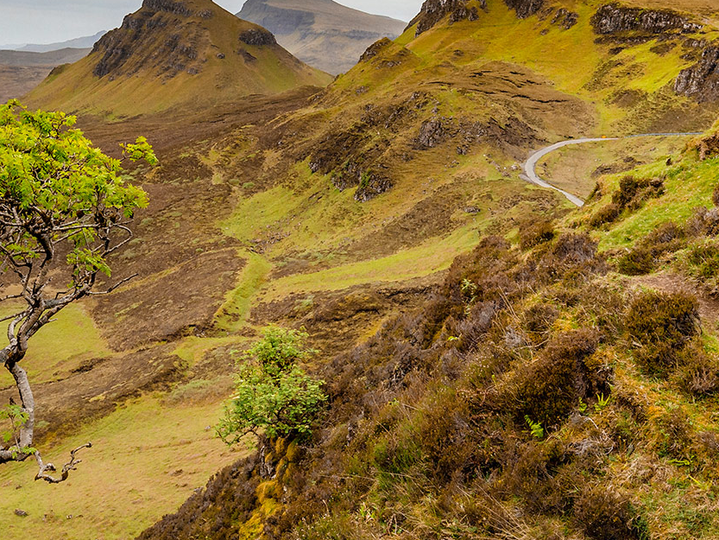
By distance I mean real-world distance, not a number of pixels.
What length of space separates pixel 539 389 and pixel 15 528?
1577cm

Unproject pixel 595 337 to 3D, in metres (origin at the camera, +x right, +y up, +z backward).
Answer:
(3.49, -0.99, -8.85)

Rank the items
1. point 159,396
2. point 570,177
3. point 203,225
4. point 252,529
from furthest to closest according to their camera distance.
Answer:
1. point 203,225
2. point 570,177
3. point 159,396
4. point 252,529

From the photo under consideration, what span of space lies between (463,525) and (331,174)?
52.5 m

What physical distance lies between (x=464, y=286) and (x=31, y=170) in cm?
889

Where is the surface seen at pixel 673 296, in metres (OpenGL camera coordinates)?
(4.62, -0.39, -8.79)

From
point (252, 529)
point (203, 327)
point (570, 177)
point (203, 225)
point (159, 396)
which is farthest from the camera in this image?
point (203, 225)

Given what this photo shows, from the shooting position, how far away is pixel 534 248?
1388 centimetres

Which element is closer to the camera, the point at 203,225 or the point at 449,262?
the point at 449,262

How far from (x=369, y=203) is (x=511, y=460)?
44.3m

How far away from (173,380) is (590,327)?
2275cm

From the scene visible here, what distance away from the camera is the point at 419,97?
60901mm

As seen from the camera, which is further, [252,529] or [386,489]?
[252,529]

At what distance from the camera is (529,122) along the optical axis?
59217 millimetres

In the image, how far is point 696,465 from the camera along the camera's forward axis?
6.76 m

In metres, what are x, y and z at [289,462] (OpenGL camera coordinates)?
(-1.46, -4.01, -12.54)

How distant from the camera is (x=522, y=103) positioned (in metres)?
63.0

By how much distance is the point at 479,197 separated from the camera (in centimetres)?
4323

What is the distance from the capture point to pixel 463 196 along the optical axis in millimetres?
44330

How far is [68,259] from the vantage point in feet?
32.5

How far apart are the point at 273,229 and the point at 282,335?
41216 mm

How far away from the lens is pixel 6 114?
10085mm

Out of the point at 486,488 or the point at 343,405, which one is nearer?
the point at 486,488
